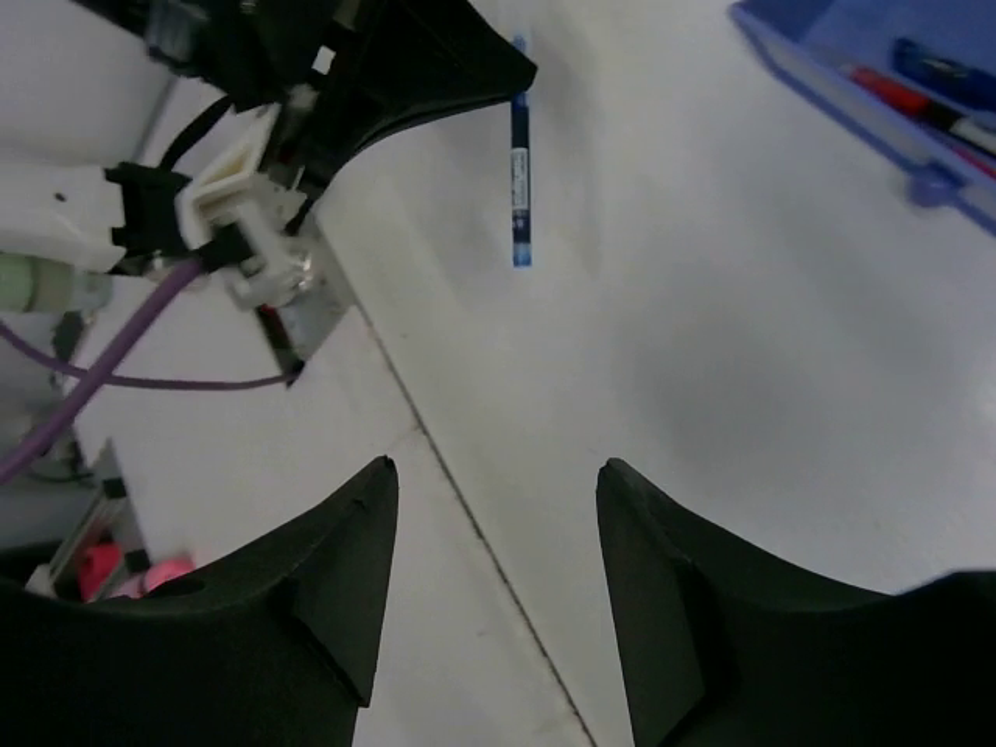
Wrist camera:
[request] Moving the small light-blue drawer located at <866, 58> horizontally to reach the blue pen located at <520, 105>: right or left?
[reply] Left.
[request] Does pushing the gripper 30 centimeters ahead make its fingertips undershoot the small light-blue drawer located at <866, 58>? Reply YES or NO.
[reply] NO.
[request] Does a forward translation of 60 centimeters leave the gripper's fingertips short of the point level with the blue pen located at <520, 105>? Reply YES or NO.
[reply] NO.
